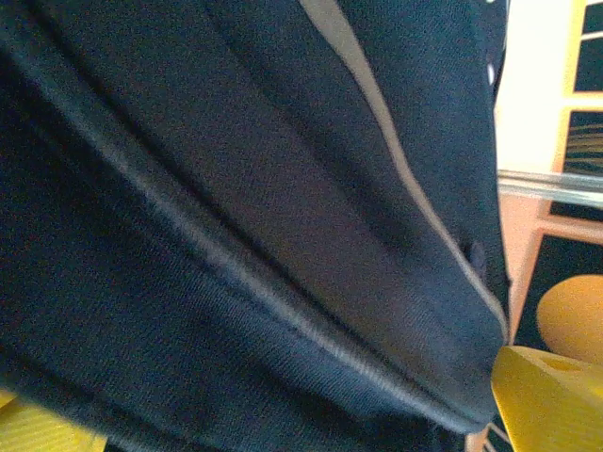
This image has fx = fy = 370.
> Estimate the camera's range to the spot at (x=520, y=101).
The depth is 61.8 cm.
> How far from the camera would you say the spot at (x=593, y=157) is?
Somewhere near 67.9 cm.
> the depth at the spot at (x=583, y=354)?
About 67.1 cm from the camera.
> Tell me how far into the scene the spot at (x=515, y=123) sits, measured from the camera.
I'd estimate 67.4 cm.
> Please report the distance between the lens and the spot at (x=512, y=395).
8.7 cm, roughly.
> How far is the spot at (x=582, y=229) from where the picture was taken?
About 74.3 cm from the camera.
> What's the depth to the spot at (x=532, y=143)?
Estimated at 70.7 cm.
